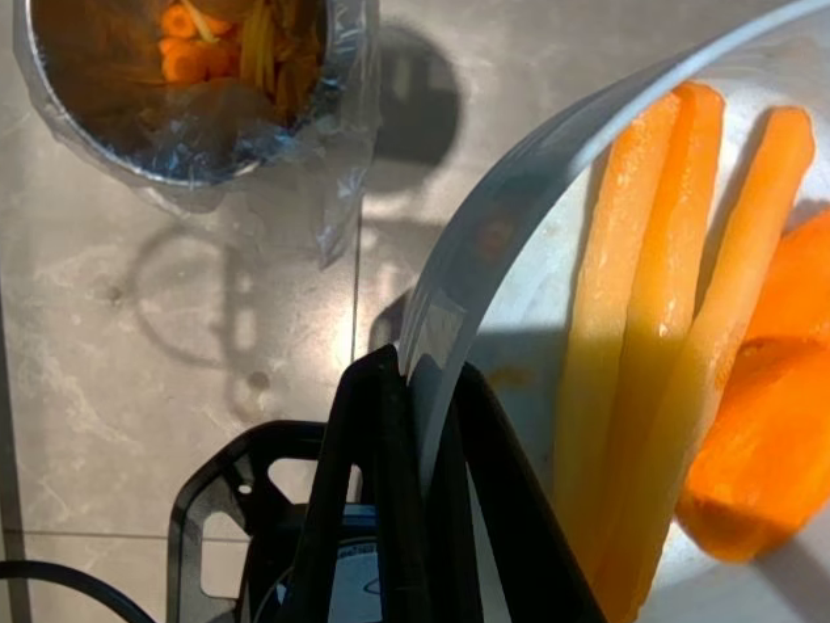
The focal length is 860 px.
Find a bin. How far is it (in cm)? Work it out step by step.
Location: (185, 135)
Opposite edges: (32, 100), (378, 100)
Span in the image = 378 - 32 = 346 px
Physical span ≈ 22.4 cm
Distance from the camera = focal length * physical span / span in the image = 860 * 22.4 / 346 = 55.7 cm
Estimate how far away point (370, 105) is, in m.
0.58
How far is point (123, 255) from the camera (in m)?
0.86
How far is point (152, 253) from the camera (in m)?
0.86
